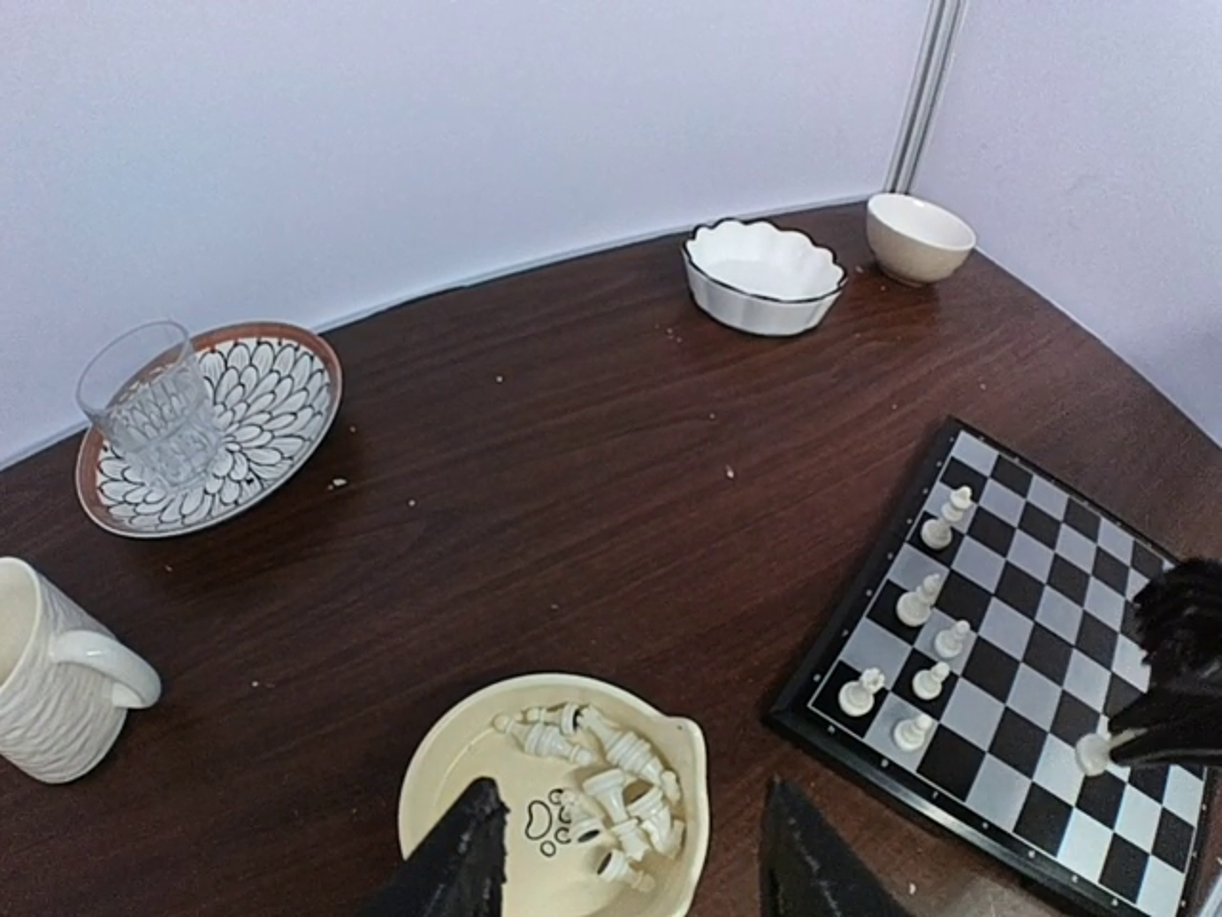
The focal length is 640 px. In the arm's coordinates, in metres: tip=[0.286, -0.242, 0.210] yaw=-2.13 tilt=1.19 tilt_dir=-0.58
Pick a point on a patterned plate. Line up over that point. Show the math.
Patterned plate: at (273, 373)
Spot straight below the gripper: (607, 912)
Gap right in the picture ≈ -0.264 m
Gap up in the picture ≈ 0.324 m
Picture right, in the arm's axes = (cos(yaw), sin(yaw)) = (cos(-2.13), sin(-2.13)) = (-0.531, -0.848)
Picture up, in the arm's axes = (-sin(yaw), cos(yaw)) = (0.848, -0.531)
Move = gap right × picture right + gap up × picture up = -0.264 × (-0.531, -0.848) + 0.324 × (0.848, -0.531) = (0.415, 0.052) m
New position = tip + move = (0.286, -0.242) + (0.415, 0.052) = (0.701, -0.190) m
Length of the move = √(0.415² + 0.052²) = 0.418 m
Lined up already (within 0.02 m)? 0.418 ≥ 0.02, so no
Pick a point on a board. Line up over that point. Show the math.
Board: at (1045, 572)
Spot straight below the gripper: (607, 912)
Gap right in the picture ≈ 0.271 m
Gap up in the picture ≈ 0.173 m
Picture right, in the arm's axes = (cos(yaw), sin(yaw)) = (cos(-2.13), sin(-2.13)) = (-0.531, -0.848)
Picture up, in the arm's axes = (-sin(yaw), cos(yaw)) = (0.848, -0.531)
Move = gap right × picture right + gap up × picture up = 0.271 × (-0.531, -0.848) + 0.173 × (0.848, -0.531) = (0.003, -0.322) m
New position = tip + move = (0.286, -0.242) + (0.003, -0.322) = (0.289, -0.564) m
Length of the move = √(0.003² + (-0.322)²) = 0.322 m
Lined up already (within 0.02 m)? 0.322 ≥ 0.02, so no
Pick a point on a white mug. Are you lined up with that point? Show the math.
White mug: at (86, 677)
Spot straight below the gripper: (607, 912)
Gap right in the picture ≈ -0.267 m
Gap up in the picture ≈ 0.059 m
Picture right, in the arm's axes = (cos(yaw), sin(yaw)) = (cos(-2.13), sin(-2.13)) = (-0.531, -0.848)
Picture up, in the arm's axes = (-sin(yaw), cos(yaw)) = (0.848, -0.531)
Move = gap right × picture right + gap up × picture up = -0.267 × (-0.531, -0.848) + 0.059 × (0.848, -0.531) = (0.192, 0.195) m
New position = tip + move = (0.286, -0.242) + (0.192, 0.195) = (0.478, -0.047) m
Length of the move = √(0.192² + 0.195²) = 0.274 m
Lined up (within 0.02 m)? 0.274 ≥ 0.02, so no
